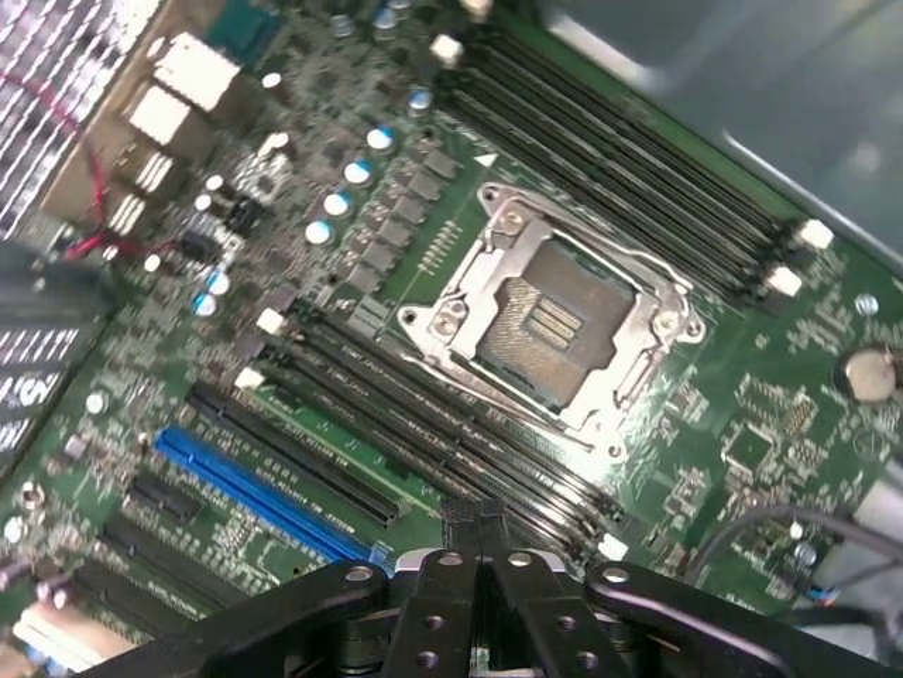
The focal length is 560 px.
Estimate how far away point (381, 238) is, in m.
0.209
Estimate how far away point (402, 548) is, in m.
0.217
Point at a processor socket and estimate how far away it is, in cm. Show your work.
Pixel: (553, 324)
Opposite edges: (504, 409), (599, 233)
Apparent span = √((599 − 504)² + (409 − 233)²) = 200 px
True span ≈ 7.6 cm
Depth = focal length × true span ÷ apparent span = 560 × 7.6 ÷ 200 = 21.3 cm
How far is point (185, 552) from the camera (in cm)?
21.5
